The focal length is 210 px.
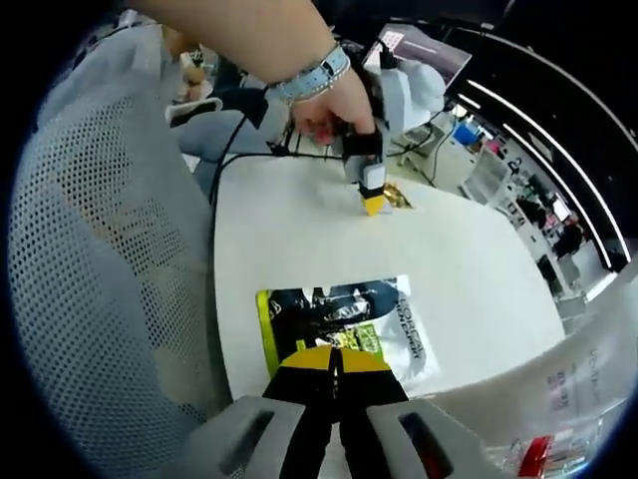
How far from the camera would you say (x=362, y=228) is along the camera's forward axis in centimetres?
26.5

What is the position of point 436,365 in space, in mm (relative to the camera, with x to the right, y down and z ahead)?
(110, 123, 179)

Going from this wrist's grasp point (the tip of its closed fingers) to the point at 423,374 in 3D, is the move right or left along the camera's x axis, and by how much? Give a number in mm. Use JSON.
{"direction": "right", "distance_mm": 79}

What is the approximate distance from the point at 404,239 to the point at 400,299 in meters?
0.10

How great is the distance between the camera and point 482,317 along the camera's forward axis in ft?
0.84

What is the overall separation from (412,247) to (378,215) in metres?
0.07

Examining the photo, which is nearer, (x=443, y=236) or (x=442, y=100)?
(x=442, y=100)

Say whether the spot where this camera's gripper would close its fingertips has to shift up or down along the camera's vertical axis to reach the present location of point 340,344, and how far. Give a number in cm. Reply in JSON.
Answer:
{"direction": "down", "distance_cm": 2.3}

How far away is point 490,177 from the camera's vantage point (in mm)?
1429

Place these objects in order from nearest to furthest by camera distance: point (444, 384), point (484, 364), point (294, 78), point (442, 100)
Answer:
point (294, 78) < point (442, 100) < point (444, 384) < point (484, 364)

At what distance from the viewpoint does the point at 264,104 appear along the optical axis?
1.11 m

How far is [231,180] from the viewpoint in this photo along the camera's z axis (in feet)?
0.77

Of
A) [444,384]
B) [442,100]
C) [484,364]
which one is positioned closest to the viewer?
[442,100]

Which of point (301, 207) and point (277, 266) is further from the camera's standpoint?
point (301, 207)

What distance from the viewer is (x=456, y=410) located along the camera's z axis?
0.487 feet

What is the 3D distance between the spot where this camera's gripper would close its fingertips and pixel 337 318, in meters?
0.05

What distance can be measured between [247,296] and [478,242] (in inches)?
18.80

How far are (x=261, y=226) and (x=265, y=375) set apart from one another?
0.14 m

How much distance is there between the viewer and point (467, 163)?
6.547 ft

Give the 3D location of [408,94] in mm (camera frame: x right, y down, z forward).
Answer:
(67, -138, 141)

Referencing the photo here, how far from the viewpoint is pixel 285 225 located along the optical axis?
0.22 meters

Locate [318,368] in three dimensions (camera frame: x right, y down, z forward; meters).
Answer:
(-0.006, 0.051, 0.080)

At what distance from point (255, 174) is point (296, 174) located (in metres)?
0.06

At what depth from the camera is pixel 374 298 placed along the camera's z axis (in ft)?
0.66

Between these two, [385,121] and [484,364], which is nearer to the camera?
[385,121]

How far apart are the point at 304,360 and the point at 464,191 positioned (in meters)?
2.21

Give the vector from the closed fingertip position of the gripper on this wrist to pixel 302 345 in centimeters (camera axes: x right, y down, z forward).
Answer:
(-3.4, 1.9, 2.3)
